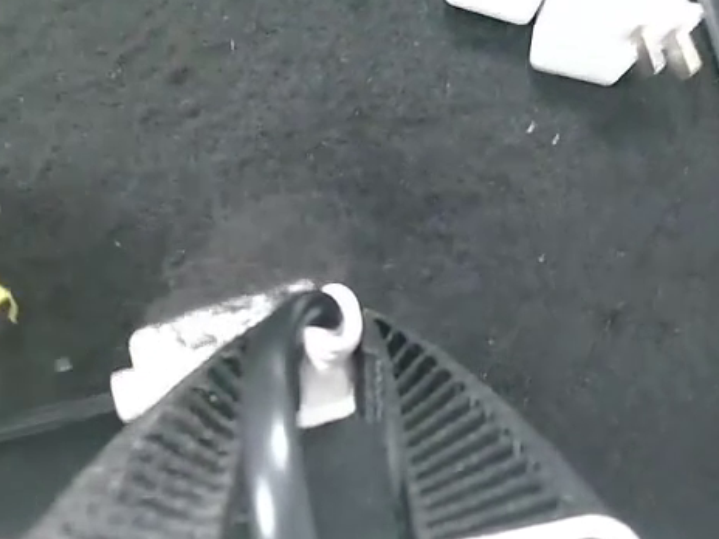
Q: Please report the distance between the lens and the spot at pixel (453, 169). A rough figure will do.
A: 0.21 m.
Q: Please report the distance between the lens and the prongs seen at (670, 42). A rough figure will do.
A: 0.19 m.
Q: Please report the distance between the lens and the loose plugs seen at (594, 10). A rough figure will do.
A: 0.20 m.
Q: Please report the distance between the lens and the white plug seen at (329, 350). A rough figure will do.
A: 0.13 m.
